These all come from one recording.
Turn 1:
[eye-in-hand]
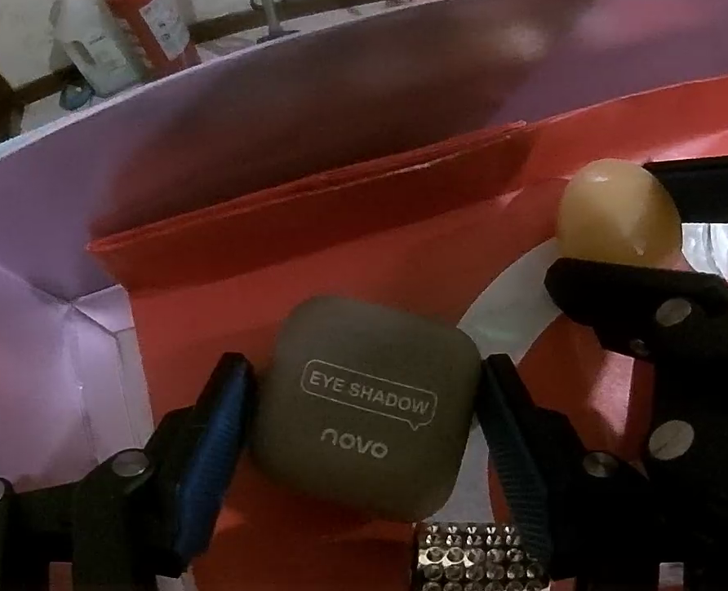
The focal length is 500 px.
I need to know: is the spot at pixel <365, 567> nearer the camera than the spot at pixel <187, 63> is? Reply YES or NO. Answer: YES
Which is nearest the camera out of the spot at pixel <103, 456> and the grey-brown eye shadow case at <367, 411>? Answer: the grey-brown eye shadow case at <367, 411>
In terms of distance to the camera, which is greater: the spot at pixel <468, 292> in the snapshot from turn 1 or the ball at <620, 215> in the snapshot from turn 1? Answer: the spot at pixel <468, 292> in the snapshot from turn 1
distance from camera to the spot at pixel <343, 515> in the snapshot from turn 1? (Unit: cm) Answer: approximately 12.0 centimeters
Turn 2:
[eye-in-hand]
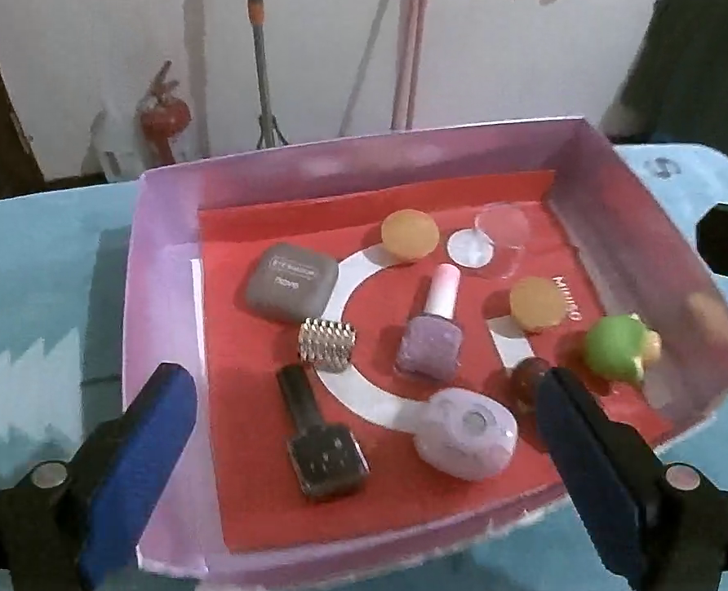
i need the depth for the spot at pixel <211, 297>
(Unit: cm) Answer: approximately 30.6 centimeters
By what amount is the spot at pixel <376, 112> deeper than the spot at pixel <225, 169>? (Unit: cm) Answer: approximately 102.0 centimeters
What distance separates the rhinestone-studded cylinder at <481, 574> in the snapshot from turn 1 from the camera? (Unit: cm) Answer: approximately 9.5 centimeters
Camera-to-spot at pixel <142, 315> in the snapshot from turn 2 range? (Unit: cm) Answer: approximately 23.9 centimeters
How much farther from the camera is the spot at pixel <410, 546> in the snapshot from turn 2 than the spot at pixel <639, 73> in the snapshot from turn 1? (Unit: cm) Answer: 9.2 centimeters
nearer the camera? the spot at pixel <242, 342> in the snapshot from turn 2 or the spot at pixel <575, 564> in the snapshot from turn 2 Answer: the spot at pixel <575, 564> in the snapshot from turn 2
